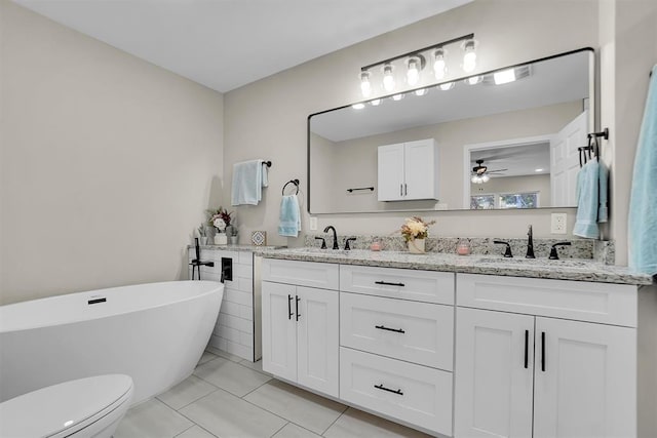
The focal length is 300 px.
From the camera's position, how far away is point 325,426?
1.68 m

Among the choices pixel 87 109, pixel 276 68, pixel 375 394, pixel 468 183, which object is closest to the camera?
pixel 375 394

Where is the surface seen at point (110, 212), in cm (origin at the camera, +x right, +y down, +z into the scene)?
(-178, -5, 243)

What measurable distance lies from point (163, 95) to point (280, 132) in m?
1.14

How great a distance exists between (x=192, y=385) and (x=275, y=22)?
269 centimetres

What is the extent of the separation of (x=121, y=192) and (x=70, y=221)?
42 cm

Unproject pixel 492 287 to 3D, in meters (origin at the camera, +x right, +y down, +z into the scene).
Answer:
(0.73, 0.31, 1.33)

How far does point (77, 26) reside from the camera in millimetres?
2197

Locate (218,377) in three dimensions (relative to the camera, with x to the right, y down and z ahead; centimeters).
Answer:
(-83, 120, 223)

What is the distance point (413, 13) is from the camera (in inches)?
80.9

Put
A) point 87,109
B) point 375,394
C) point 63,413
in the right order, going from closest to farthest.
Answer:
point 63,413, point 375,394, point 87,109

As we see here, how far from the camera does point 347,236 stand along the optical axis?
7.95ft

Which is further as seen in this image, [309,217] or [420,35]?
[309,217]

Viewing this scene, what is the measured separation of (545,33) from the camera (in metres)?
1.73

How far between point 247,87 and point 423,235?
7.86 ft

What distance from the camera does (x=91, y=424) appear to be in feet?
3.62

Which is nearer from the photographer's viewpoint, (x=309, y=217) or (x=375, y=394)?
(x=375, y=394)

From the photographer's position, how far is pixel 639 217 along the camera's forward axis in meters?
1.24

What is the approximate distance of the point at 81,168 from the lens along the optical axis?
2.28m

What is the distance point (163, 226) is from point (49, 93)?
4.09 ft

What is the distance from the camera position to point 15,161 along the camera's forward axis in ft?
6.46

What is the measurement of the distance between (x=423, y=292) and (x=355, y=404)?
0.79m

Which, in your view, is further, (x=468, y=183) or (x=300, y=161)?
(x=300, y=161)
